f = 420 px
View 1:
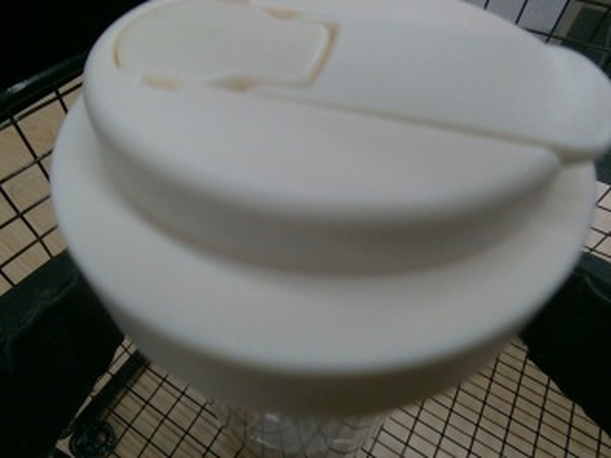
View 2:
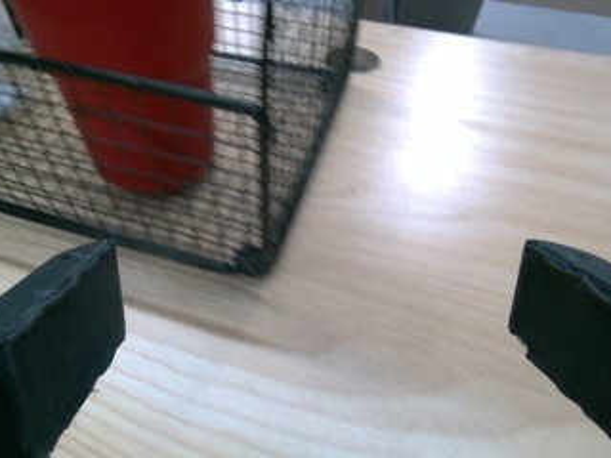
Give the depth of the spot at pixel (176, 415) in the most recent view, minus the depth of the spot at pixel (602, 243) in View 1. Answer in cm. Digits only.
-11.9
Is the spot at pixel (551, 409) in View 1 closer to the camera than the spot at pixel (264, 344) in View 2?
no
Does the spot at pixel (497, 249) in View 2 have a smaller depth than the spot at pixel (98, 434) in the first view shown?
no
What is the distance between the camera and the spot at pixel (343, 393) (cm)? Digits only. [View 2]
17.2
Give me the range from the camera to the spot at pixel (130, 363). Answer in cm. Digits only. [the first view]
21.5
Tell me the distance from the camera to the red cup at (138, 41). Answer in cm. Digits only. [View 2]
15.8
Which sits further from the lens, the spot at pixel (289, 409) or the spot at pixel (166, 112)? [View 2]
spot at pixel (166, 112)
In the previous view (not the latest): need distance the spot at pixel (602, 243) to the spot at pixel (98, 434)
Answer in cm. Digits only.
32.0
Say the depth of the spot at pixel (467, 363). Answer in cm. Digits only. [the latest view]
18.4
